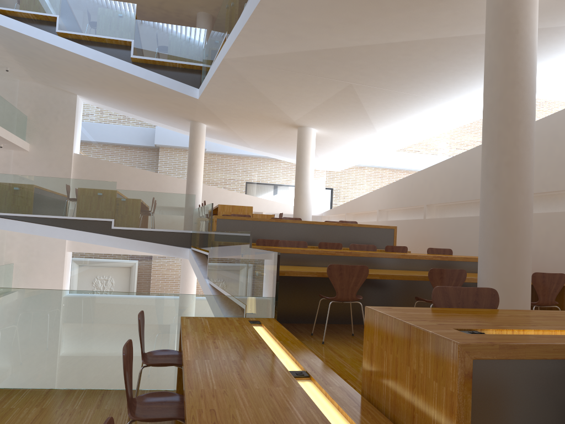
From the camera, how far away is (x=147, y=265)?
48.0 feet

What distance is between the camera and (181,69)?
10687 mm

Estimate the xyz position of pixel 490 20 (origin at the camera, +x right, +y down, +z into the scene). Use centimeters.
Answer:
(185, -170, 434)

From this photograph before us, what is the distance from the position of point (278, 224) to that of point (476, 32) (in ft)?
13.4

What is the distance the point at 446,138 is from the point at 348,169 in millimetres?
5081

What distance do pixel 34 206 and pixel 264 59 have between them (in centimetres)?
568

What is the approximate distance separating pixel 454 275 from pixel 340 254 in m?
1.27

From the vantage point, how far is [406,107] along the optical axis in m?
8.59

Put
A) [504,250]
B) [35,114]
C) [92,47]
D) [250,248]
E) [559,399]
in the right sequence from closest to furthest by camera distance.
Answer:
1. [559,399]
2. [504,250]
3. [250,248]
4. [92,47]
5. [35,114]

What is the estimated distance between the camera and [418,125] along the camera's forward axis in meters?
9.60

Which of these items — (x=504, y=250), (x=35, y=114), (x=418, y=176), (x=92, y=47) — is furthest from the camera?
(x=35, y=114)

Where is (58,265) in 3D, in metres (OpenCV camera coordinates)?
(-6.31, 1.50, 13.76)

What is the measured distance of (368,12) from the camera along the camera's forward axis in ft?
17.1

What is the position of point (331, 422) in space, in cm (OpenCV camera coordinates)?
(19, 80, 186)

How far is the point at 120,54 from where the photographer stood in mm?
10423

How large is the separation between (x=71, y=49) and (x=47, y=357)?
26.1 ft

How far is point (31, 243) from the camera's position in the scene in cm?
1363

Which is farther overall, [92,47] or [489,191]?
[92,47]

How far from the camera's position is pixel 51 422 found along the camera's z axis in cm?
318

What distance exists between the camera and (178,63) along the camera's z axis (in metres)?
10.4

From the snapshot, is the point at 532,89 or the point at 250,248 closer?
the point at 532,89

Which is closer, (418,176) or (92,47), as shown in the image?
(418,176)

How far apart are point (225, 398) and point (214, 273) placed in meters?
5.21
